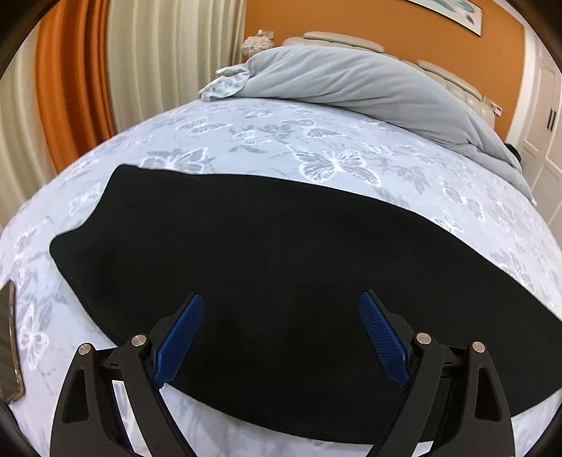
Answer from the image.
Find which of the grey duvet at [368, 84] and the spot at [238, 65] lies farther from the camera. the spot at [238, 65]
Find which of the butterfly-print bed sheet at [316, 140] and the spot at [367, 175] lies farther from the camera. the butterfly-print bed sheet at [316, 140]
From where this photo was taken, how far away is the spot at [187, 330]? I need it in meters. approximately 0.088 m
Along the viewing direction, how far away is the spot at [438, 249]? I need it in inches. approximately 7.4 in
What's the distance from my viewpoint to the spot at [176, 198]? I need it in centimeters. approximately 20.5 cm
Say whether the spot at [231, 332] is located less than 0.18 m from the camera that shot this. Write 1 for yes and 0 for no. 1
